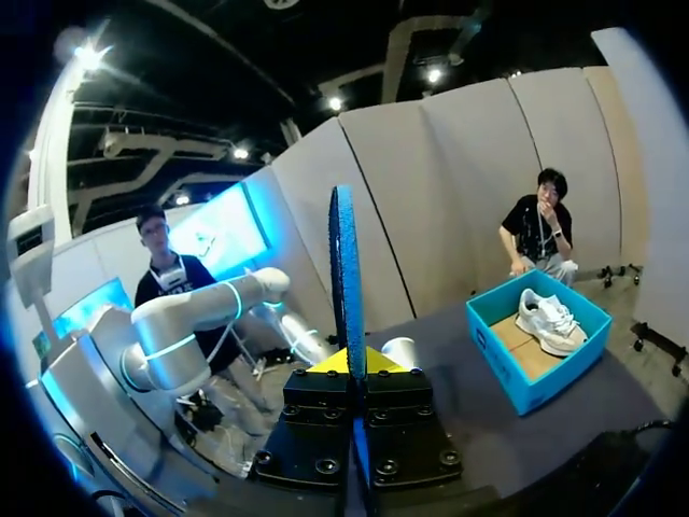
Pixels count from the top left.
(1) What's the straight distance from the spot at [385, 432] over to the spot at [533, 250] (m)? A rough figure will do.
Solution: 1.7
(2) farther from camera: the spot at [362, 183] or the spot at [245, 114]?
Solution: spot at [245, 114]
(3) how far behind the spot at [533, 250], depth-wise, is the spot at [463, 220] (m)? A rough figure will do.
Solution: 0.5
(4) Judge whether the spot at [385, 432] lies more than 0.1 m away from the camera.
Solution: no
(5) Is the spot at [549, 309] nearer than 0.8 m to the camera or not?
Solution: yes
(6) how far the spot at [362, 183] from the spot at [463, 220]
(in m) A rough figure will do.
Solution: 0.9
